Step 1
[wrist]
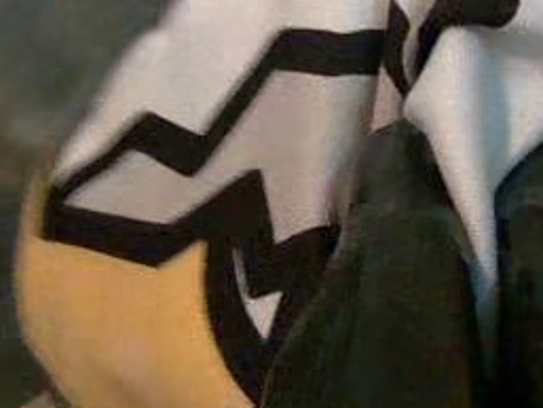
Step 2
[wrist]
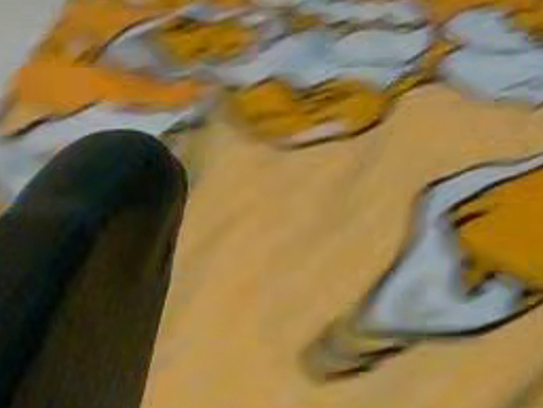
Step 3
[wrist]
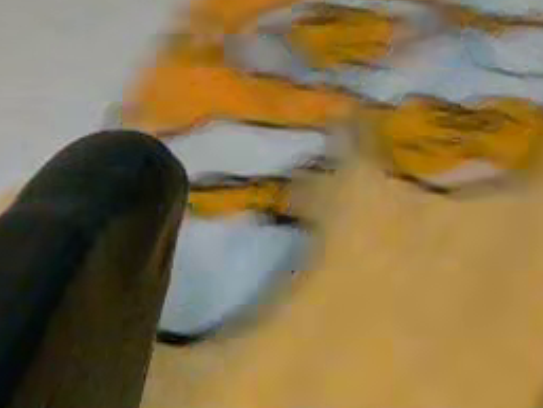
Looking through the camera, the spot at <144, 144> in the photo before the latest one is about 4 inches away.
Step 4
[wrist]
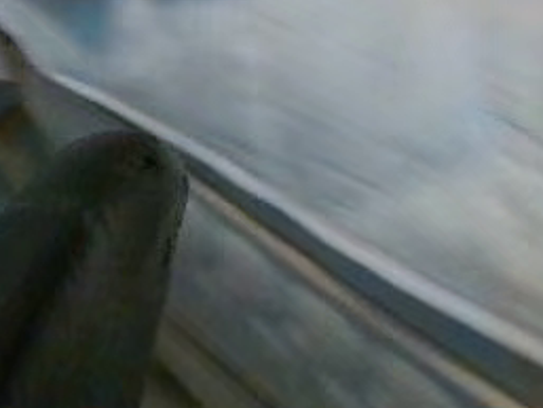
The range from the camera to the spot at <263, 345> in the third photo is 16 inches.
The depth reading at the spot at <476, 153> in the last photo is 13 inches.
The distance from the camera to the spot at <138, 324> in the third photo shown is 4 inches.
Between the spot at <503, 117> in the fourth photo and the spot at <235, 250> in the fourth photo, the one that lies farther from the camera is the spot at <235, 250> in the fourth photo.
